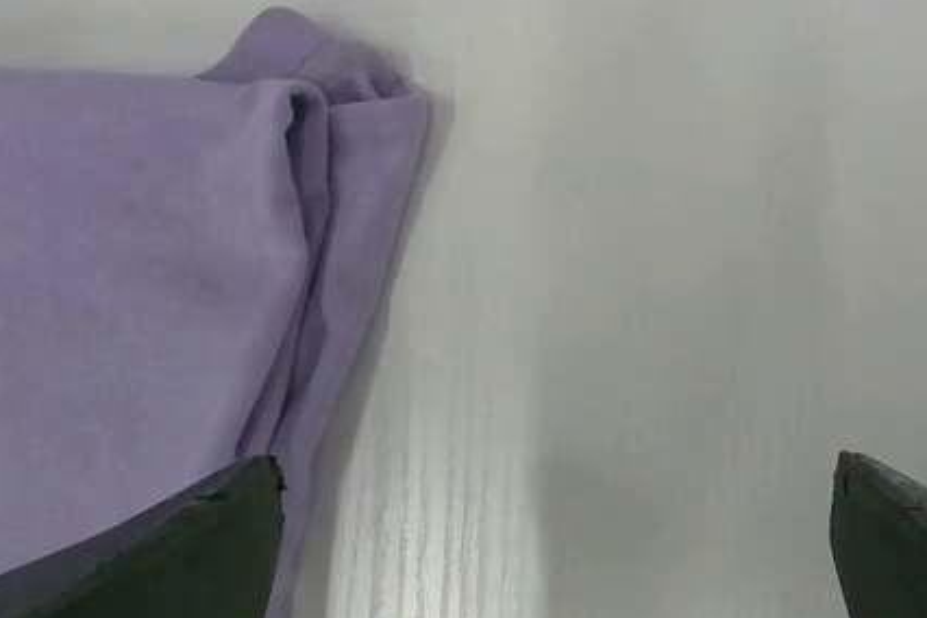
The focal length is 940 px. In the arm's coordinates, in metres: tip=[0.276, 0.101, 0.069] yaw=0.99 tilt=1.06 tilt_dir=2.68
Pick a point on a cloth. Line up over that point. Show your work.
Cloth: pixel (18, 279)
Going straight down, the gripper lands at: (616, 489)
Gap right in the picture ~ -0.158 m
Gap up in the picture ~ 0.057 m
Picture right, in the arm's axes = (cos(yaw), sin(yaw)) = (cos(0.99), sin(0.99)) = (0.549, 0.836)
Picture up, in the arm's axes = (-sin(yaw), cos(yaw)) = (-0.836, 0.549)
Move = gap right * picture right + gap up * picture up = -0.158 * (0.549, 0.836) + 0.057 * (-0.836, 0.549) = (-0.134, -0.101) m
New position = tip + move = (0.276, 0.101) + (-0.134, -0.101) = (0.142, 0.000) m
Length of the move = sqrt((-0.134)**2 + (-0.101)**2) = 0.168 m
Lined up already (within 0.02 m)? 0.168 >= 0.02, so no
